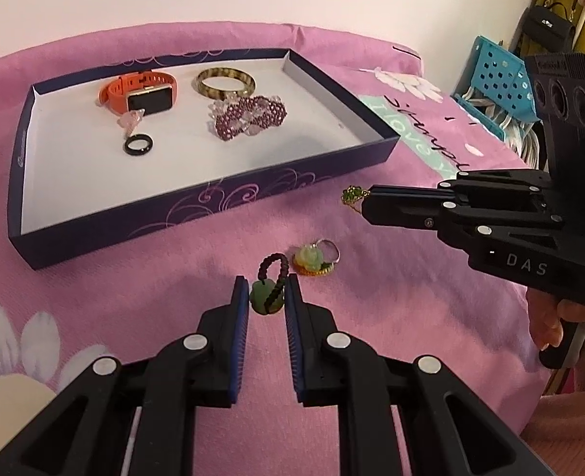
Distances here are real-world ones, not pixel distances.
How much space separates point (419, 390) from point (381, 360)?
0.048ft

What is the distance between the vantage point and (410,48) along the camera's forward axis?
1.729ft

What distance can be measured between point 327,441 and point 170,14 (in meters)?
0.435

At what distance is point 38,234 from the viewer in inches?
4.23

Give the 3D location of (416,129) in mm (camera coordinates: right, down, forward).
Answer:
(159, -132, 336)

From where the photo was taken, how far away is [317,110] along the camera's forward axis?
0.956ft

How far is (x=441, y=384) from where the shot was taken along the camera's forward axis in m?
0.064

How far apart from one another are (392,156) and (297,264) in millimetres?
173

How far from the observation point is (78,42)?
21.7 cm

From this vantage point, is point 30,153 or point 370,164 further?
point 370,164

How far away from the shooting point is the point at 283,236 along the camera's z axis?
187 mm

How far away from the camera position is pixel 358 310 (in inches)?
6.70

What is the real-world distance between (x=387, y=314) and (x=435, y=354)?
44 millimetres

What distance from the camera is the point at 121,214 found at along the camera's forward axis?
0.441 ft

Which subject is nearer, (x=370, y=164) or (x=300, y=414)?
(x=300, y=414)

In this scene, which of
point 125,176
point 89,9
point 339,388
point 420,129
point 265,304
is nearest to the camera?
point 339,388

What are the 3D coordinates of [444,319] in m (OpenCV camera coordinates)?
(0.104, 0.057, 0.181)

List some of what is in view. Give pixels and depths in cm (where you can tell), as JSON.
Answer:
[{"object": "black ring", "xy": [138, 144]}, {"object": "orange watch", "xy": [143, 95], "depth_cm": 20.1}, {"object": "blue perforated basket", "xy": [499, 86], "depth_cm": 63.8}, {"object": "gold bangle", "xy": [226, 84]}, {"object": "navy tray", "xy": [185, 218], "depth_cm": 16.9}, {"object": "purple bead bracelet", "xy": [251, 118]}]
